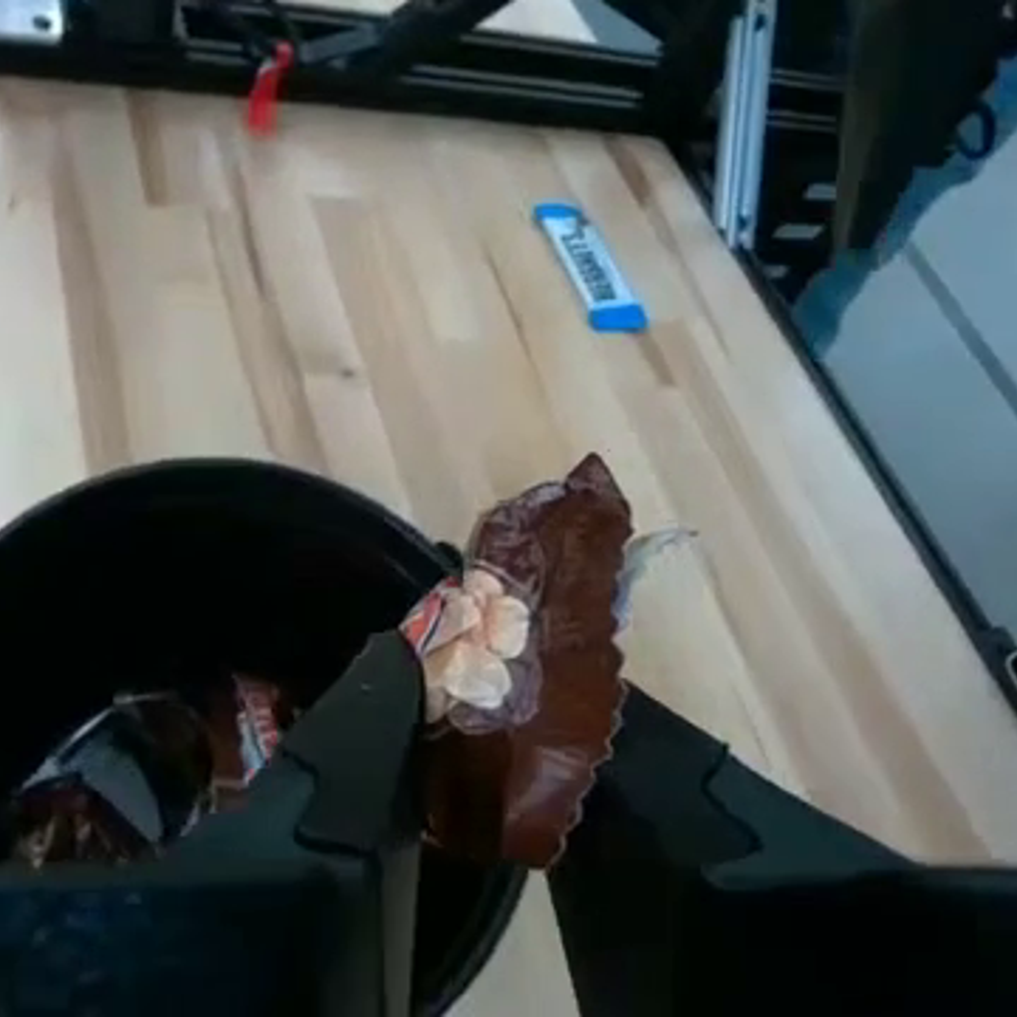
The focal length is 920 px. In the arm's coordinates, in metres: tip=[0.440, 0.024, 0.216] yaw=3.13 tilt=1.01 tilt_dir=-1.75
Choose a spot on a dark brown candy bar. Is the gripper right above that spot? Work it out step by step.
Dark brown candy bar: at (532, 656)
Where the gripper would land: (477, 676)
Offset right in the image: about -0.003 m
Offset up in the image: about -0.009 m (measured parallel to the ground, though from here the point appears above the landing spot)
Image right, in the arm's axes = (cos(yaw), sin(yaw)) = (cos(3.13), sin(3.13)) = (-1.000, 0.012)
Image up, in the arm's axes = (-sin(yaw), cos(yaw)) = (-0.012, -1.000)
Move = offset right * image right + offset up * image up = -0.003 * (-1.000, 0.012) + (-0.009) * (-0.012, -1.000) = (0.003, 0.009) m
Goal = tip + move = (0.440, 0.024) + (0.003, 0.009) = (0.443, 0.033) m
Length of the move = sqrt(0.003^2 + 0.009^2) = 0.009 m
Lined up (within 0.02 m)? 0.009 < 0.02, so yes
